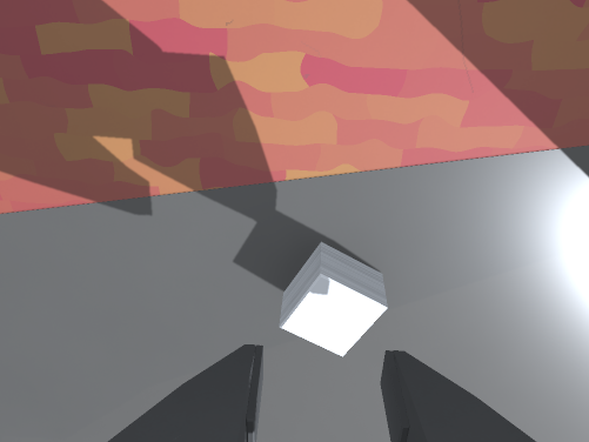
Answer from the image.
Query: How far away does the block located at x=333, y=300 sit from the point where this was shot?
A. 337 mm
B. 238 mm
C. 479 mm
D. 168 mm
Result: D
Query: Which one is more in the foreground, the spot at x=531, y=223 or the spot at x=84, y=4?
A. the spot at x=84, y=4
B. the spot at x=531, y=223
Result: A
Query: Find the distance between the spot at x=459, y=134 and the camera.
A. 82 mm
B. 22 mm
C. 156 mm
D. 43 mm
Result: C
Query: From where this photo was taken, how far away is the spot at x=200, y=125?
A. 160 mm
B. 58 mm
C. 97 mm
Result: A
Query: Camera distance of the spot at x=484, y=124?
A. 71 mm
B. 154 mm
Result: B
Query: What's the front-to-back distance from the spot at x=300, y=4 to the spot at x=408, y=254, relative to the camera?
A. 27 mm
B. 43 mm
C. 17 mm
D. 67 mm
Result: B
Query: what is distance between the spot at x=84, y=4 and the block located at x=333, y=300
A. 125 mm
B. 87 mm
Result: A
